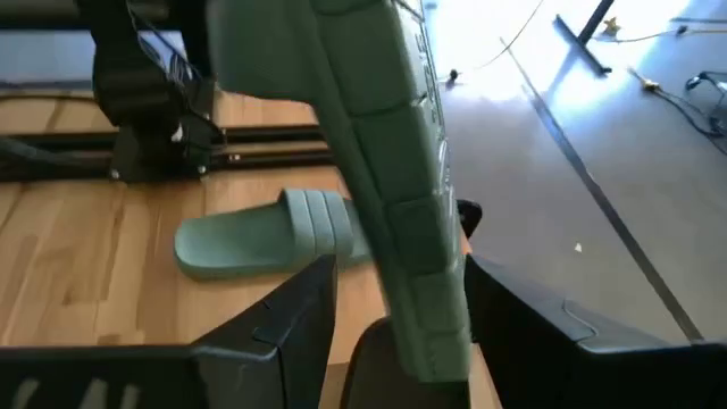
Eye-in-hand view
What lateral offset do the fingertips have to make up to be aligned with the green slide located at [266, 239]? Roughly 5.7 inches to the left.
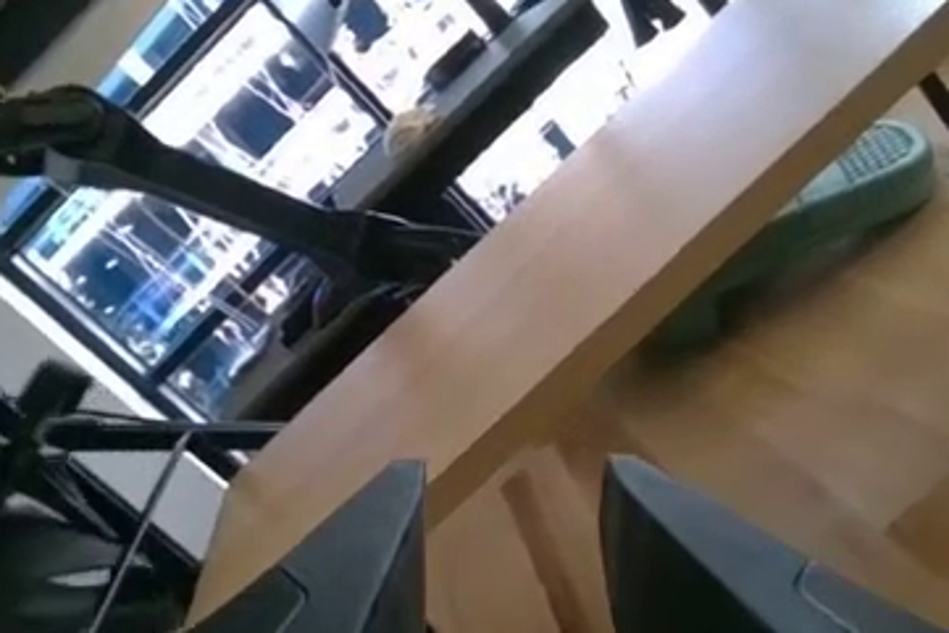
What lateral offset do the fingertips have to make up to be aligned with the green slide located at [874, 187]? Roughly 8.3 inches to the right.
